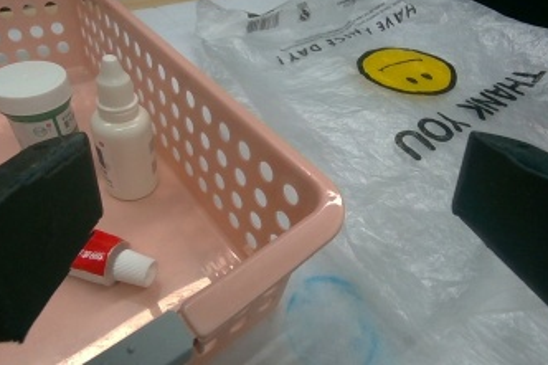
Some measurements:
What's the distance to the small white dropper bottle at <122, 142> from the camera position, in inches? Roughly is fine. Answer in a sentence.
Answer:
Looking through the camera, the small white dropper bottle at <122, 142> is about 7 inches away.
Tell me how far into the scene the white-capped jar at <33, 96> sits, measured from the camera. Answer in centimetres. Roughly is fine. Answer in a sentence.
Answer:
Relative to the camera, the white-capped jar at <33, 96> sits at a depth of 19 centimetres.
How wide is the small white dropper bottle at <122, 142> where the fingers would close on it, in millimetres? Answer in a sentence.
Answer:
Width-wise, the small white dropper bottle at <122, 142> comes in at 29 millimetres.
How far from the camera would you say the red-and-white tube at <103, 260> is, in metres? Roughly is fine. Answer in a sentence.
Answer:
From the viewpoint of this photo, the red-and-white tube at <103, 260> is 0.16 metres away.
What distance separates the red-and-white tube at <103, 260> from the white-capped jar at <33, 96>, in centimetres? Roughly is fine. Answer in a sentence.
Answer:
Between the red-and-white tube at <103, 260> and the white-capped jar at <33, 96>, the distance is 10 centimetres.
